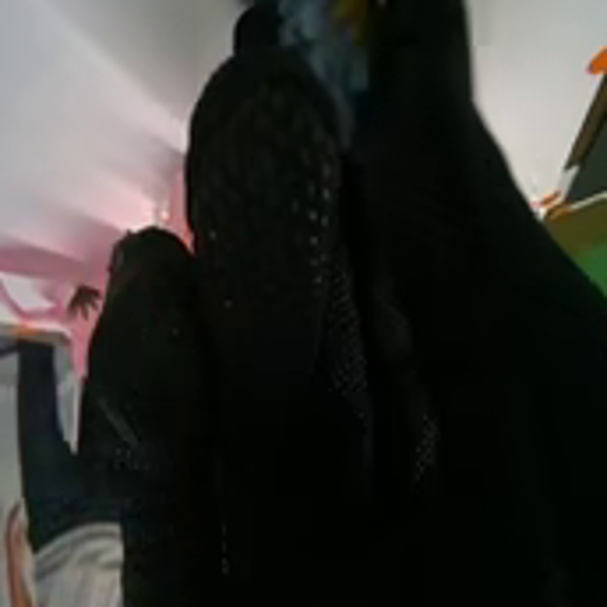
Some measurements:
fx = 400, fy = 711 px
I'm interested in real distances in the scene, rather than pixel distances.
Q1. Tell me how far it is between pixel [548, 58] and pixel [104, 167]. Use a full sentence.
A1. In the real scene, pixel [548, 58] and pixel [104, 167] are separated by 6.2 in, point to point.

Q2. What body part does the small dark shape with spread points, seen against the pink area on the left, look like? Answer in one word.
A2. hand

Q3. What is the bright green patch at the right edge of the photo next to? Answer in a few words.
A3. a large black shape

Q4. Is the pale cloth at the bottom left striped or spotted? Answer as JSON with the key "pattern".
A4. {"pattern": "striped"}

